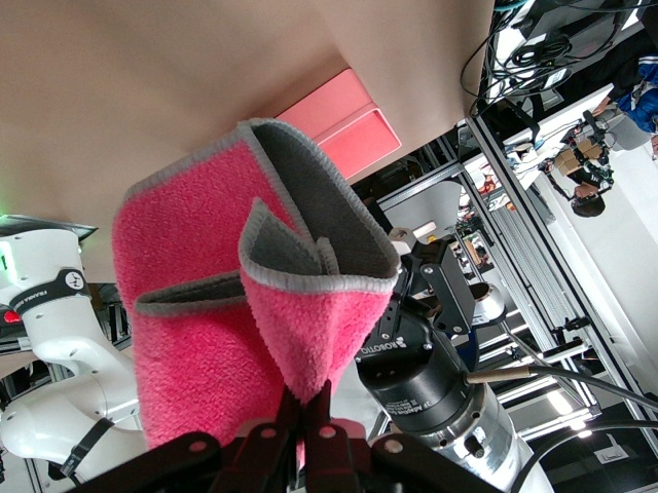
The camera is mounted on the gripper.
Check whether the width of the cloth at (257,269) is under 4.4 centimetres. (yes/no) -> no
